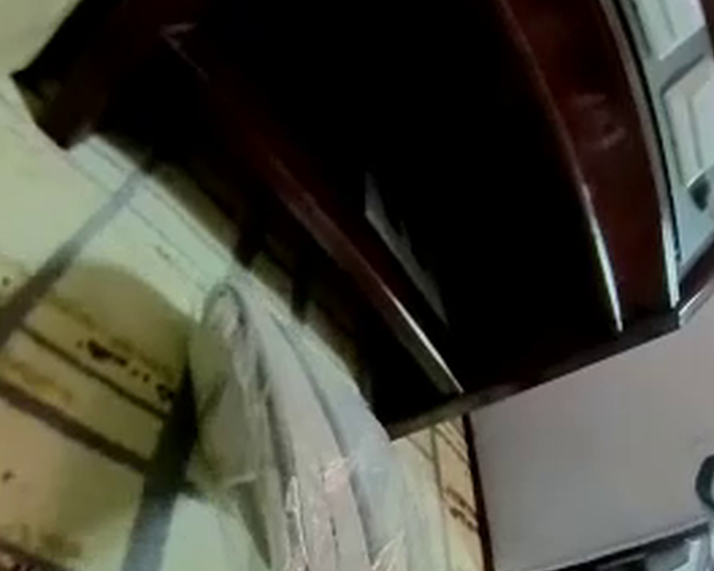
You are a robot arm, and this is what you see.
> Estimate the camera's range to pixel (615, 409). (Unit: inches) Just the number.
25.7
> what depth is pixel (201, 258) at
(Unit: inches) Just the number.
14.3
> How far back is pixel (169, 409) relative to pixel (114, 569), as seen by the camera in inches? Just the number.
3.6
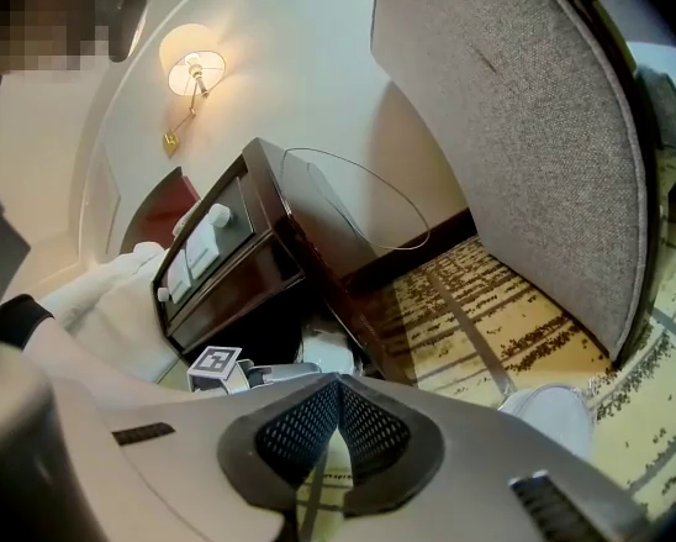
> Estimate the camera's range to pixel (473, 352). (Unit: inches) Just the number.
11.6
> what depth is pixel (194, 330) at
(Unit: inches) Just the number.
12.8
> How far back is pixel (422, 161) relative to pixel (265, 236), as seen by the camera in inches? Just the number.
14.5
